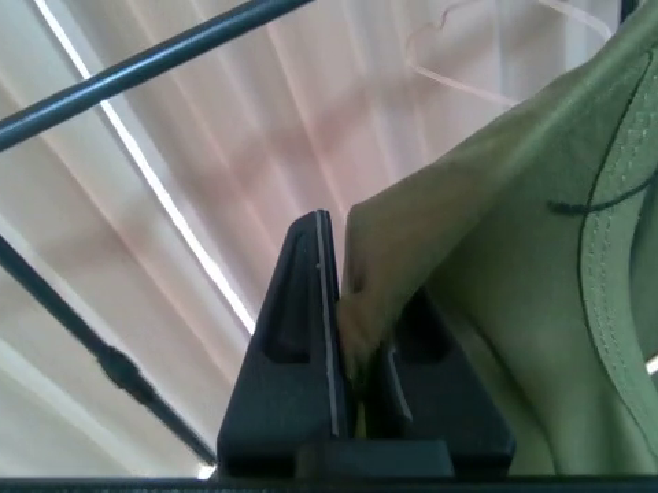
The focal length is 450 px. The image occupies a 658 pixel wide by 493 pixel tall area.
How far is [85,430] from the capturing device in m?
1.018

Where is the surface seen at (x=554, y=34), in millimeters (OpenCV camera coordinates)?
(416, -393, 843)

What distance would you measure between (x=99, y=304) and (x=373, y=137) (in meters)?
0.605

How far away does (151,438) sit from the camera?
108.5 centimetres

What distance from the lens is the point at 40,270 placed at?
0.745 meters

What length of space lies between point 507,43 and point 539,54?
0.250 ft

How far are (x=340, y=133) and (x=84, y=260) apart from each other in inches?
20.15

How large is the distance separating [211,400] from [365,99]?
30.61 inches

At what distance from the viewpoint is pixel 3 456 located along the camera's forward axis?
37.88 inches

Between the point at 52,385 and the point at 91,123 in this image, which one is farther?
the point at 52,385

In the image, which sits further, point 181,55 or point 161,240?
point 161,240

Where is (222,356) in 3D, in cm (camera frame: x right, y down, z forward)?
(-24.4, 25.2, 100.4)

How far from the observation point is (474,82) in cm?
84.4

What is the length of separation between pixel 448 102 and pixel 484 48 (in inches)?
4.19

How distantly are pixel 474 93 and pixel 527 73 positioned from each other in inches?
4.27

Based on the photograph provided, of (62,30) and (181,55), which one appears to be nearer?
(181,55)

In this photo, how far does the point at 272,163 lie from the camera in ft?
2.580

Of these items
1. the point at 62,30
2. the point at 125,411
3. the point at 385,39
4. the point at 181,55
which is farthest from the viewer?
the point at 125,411

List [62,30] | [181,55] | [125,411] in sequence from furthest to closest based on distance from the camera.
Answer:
[125,411] → [62,30] → [181,55]

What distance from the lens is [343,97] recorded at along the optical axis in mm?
769

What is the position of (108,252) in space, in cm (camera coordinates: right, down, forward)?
(-39.8, 1.1, 78.1)

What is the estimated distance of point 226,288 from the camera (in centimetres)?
87.8

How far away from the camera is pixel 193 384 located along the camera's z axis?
102.2 cm
